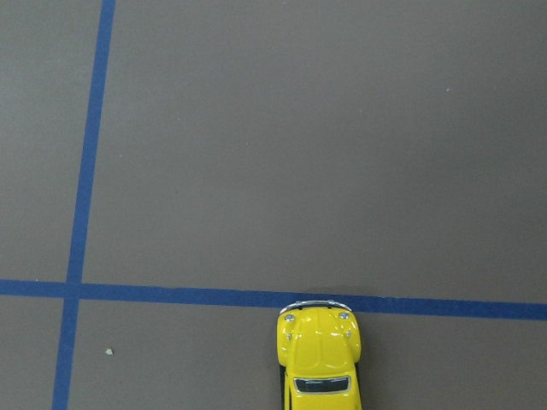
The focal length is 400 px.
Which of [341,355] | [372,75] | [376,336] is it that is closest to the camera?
[341,355]

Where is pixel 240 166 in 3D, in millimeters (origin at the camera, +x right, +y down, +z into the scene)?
(-22, -27, 264)

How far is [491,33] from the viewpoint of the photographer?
27.3 centimetres

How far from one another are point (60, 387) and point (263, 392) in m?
0.127

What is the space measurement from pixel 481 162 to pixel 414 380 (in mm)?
144

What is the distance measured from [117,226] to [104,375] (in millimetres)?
93

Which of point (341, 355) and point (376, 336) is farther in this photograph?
point (376, 336)

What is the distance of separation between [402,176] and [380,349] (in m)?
0.110

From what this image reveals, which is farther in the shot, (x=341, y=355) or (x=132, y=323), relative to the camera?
(x=132, y=323)

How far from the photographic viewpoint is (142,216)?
0.261 meters

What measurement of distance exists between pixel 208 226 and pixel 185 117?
0.077 m

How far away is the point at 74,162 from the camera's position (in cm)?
26.9

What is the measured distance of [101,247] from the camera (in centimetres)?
25.9

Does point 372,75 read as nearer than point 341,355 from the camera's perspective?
No

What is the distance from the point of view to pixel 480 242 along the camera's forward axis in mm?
250

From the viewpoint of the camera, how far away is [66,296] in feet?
0.835

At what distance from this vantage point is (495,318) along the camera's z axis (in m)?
0.243

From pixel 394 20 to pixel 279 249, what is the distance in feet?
0.589

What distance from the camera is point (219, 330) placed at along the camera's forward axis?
0.812 ft

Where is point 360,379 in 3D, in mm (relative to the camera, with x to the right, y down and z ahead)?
(52, 105, 239)

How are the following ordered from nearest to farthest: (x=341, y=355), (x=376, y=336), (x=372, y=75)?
(x=341, y=355) → (x=376, y=336) → (x=372, y=75)

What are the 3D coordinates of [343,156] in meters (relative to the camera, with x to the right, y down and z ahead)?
(0.046, -0.033, 0.263)

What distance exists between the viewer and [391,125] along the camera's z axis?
0.265 m
